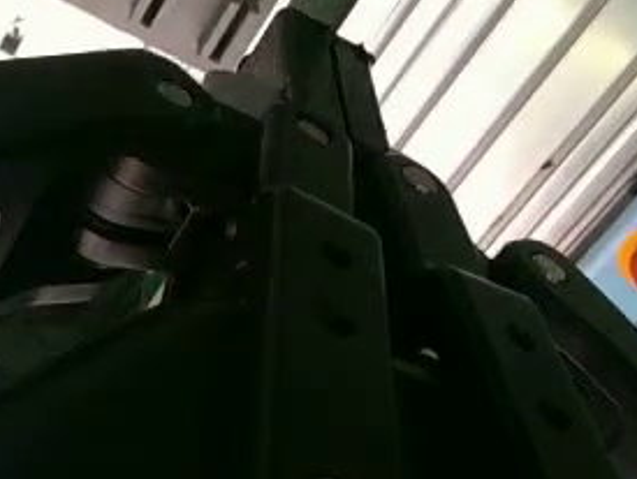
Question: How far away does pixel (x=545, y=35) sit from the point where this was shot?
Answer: around 45.3 cm

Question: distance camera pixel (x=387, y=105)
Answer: around 47.3 cm

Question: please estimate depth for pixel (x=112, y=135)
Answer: around 10.2 cm

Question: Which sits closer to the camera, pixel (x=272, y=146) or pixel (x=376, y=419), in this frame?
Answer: pixel (x=376, y=419)

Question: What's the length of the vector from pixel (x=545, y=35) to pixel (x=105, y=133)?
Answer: around 38.8 cm

